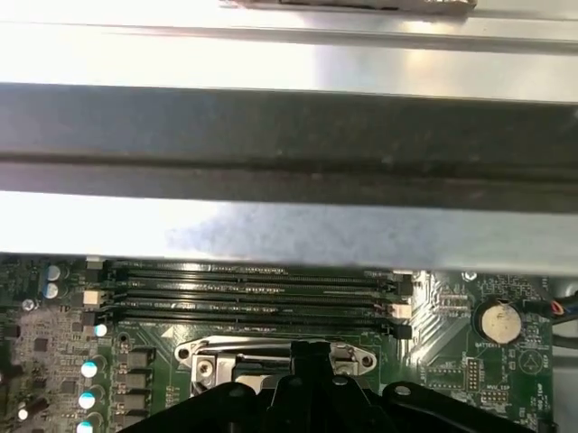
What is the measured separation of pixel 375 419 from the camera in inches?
3.50

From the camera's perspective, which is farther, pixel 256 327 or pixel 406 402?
pixel 256 327

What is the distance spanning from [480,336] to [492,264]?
0.321ft

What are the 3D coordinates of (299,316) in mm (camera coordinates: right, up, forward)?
(6, -49, 183)

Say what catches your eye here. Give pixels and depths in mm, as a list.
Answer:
- round coin battery (495,321): 178 mm

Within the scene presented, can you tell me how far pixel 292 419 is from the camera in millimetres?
90

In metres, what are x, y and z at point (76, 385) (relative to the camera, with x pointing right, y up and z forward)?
(-0.108, -0.085, 0.182)

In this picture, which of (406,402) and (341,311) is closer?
(406,402)

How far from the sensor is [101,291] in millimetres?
168

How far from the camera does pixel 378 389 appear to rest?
0.181 m

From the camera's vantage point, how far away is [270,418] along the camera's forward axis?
90mm

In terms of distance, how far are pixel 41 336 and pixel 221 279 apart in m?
0.098

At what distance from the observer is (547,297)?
17.6 centimetres

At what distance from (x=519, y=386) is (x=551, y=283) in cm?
5.6

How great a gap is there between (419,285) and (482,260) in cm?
8.2

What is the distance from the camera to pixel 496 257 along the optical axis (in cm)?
10.6

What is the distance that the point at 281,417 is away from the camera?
91mm
